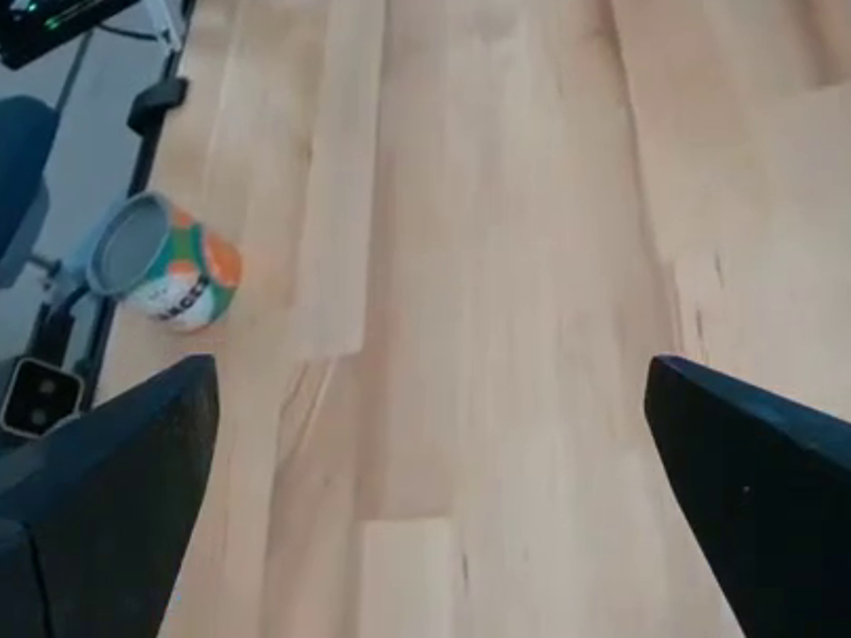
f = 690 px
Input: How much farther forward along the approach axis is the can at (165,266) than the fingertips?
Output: Roughly 24.2 cm ahead of the tips.
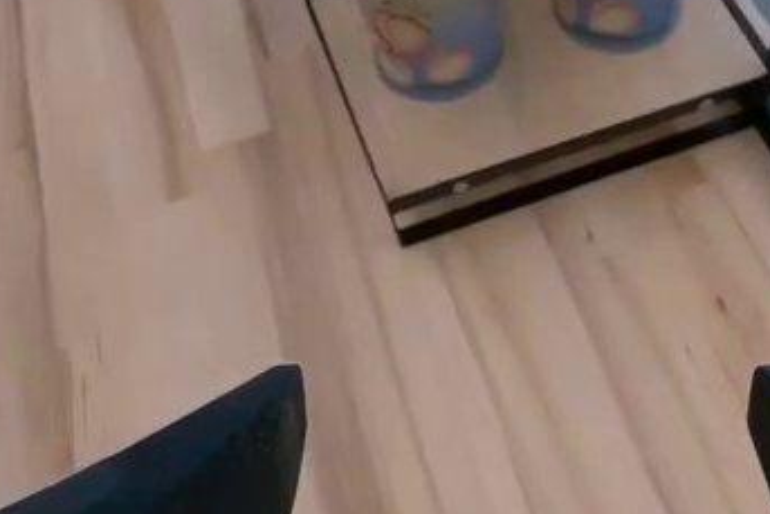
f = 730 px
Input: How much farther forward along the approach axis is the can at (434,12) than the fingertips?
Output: Roughly 23.1 cm ahead of the tips.
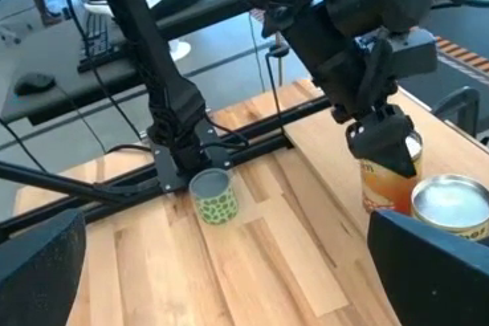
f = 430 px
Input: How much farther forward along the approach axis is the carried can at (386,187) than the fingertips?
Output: Roughly 33.9 cm ahead of the tips.
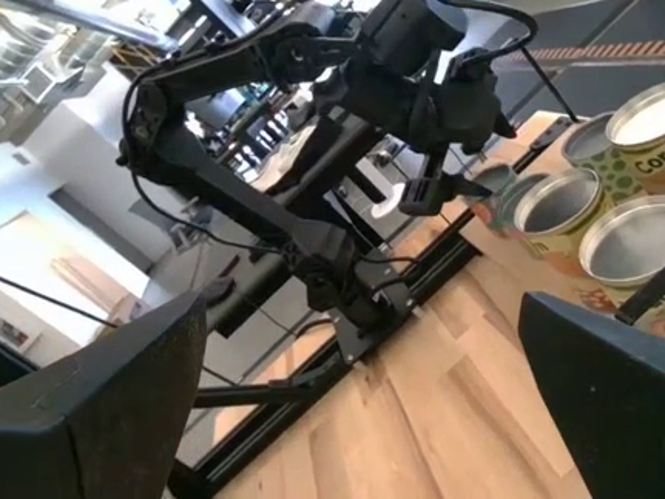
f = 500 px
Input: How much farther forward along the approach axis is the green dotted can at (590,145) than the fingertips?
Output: Roughly 36.4 cm ahead of the tips.
